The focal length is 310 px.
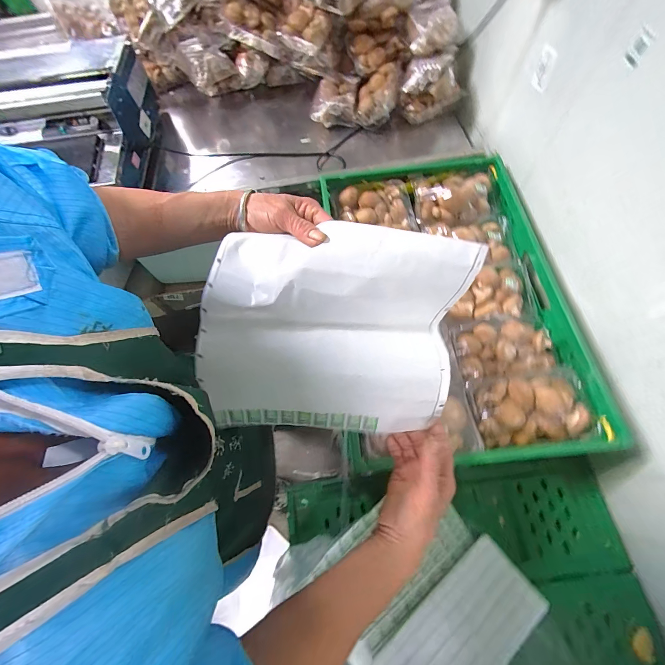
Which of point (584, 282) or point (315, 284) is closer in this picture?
point (315, 284)

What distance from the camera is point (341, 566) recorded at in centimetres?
32.5

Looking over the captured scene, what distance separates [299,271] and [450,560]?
0.573 metres

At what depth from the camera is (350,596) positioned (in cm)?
30.5

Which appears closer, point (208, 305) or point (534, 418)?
point (208, 305)

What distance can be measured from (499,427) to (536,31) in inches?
27.30

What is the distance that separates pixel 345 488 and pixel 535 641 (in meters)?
0.375

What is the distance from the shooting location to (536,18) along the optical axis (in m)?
0.532

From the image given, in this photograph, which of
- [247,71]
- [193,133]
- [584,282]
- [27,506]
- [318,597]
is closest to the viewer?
[27,506]

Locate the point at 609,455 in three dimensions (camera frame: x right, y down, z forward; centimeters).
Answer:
(49.0, 21.6, 56.1)

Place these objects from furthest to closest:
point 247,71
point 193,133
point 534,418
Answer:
point 193,133
point 247,71
point 534,418

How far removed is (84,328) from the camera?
0.739 feet

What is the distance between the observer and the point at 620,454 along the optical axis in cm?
54.8

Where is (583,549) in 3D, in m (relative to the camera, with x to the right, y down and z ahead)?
(0.437, 0.377, 0.556)

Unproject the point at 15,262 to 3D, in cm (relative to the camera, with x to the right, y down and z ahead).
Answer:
(-18.0, -4.0, 17.8)

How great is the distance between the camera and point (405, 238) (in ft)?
1.019

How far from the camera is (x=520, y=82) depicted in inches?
24.24

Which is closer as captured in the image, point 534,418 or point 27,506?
point 27,506

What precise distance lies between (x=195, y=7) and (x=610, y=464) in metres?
1.349

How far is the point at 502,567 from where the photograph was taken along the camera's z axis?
54.3cm

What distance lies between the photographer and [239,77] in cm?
81.9

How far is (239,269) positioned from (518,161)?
2.203 feet

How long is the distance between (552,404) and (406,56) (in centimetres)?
86.3
